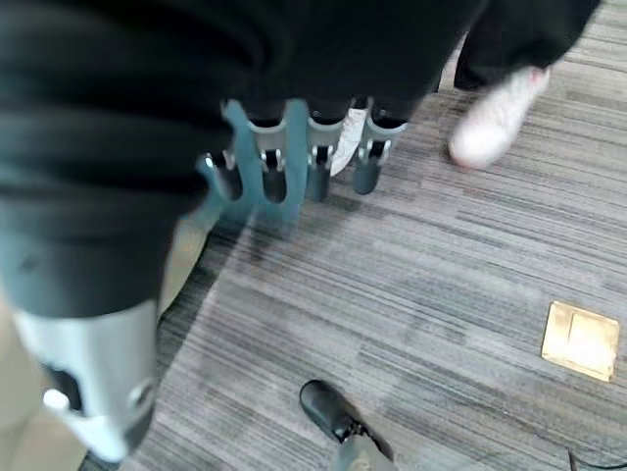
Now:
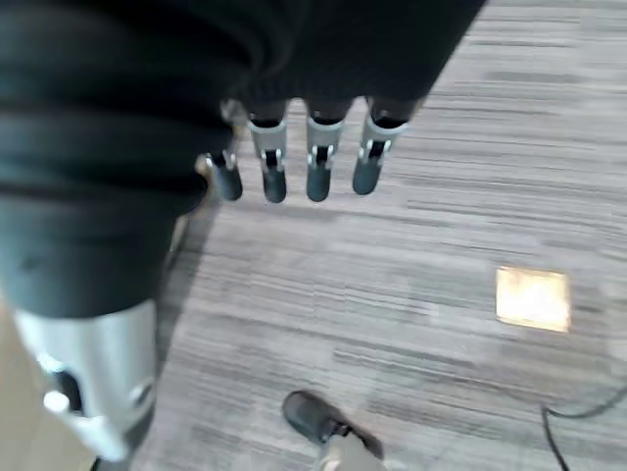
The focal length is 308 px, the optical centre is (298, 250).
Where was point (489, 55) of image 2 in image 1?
[580, 76]
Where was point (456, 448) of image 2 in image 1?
out of view
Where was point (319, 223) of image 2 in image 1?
[367, 218]
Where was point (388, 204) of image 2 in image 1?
[443, 212]
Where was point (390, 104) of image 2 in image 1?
on the gripper
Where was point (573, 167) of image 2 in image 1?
out of view
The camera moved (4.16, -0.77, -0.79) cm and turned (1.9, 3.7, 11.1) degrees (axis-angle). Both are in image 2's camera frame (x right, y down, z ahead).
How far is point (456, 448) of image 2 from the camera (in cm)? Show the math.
In image 1: out of view, so can't triangulate
Estimated depth: about 48.7 cm
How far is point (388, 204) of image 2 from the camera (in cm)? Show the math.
In image 1: (443, 212)
Lens distortion: small
Corrected for the turn = (443, 212) rotated by (-1.9, -3.7, -11.1) degrees = (410, 199)
Shift in x = 410 - 388 = 22 px
Pixels from centre = 410 - 298 = 112 px
Depth = (focal length * move right - pixels from centre * move ahead) / shift = (308 * 4.16 - 112 * (-0.79)) / 22 = (1281.28 - (-88.48)) / 22 = 1369.76 / 22 = 62.3 cm
